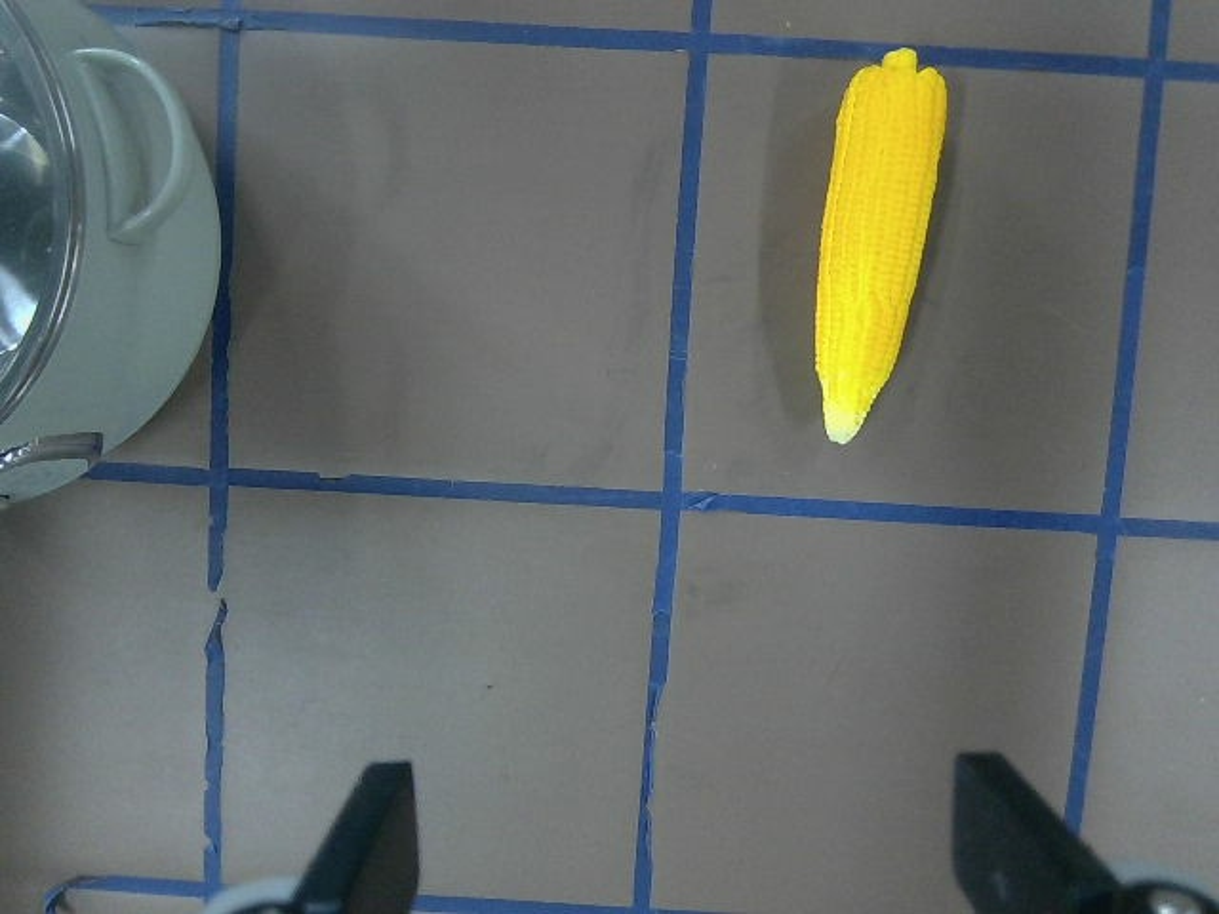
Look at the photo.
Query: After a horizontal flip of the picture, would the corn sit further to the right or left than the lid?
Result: Left.
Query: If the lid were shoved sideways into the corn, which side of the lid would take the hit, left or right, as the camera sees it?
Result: Right.
